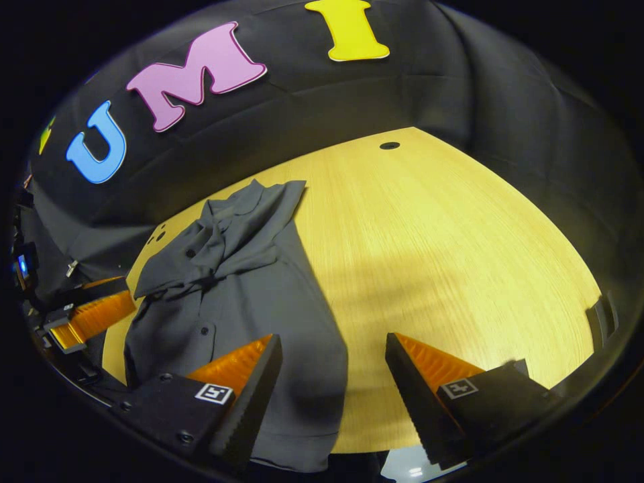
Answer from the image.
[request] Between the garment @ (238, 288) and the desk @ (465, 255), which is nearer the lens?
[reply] The desk
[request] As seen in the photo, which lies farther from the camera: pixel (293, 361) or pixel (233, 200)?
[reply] Pixel (233, 200)
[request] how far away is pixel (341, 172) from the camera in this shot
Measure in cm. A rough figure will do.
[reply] 46 centimetres
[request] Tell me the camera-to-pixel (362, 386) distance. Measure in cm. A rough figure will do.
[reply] 15 centimetres
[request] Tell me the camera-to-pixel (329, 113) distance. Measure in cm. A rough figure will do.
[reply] 51 centimetres
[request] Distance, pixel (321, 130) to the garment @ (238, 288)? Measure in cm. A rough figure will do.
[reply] 53 centimetres
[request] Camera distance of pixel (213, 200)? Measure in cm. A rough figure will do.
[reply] 58 centimetres
